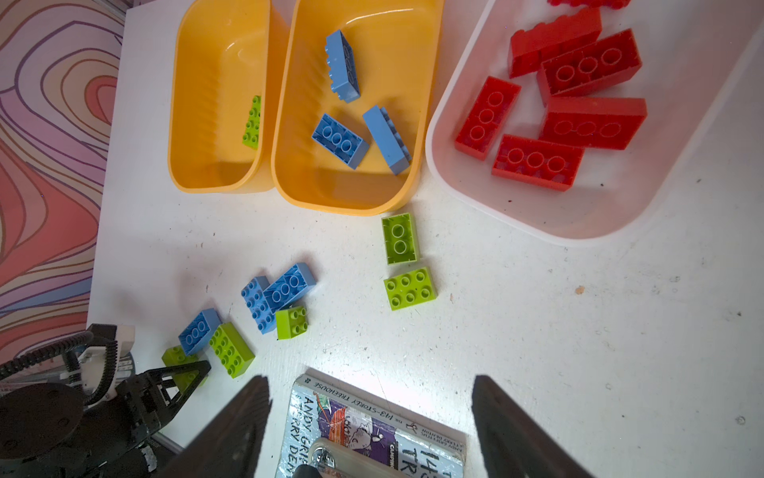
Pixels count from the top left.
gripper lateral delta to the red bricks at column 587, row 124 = Right 18.2 centimetres
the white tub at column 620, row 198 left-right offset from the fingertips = Right 21.4 centimetres
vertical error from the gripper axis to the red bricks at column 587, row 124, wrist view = Up 6.7 centimetres
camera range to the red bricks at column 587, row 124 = 21.7 centimetres
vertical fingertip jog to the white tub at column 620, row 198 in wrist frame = Up 1.4 centimetres
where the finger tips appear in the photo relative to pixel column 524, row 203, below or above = Below
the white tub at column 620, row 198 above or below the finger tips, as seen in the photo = Above
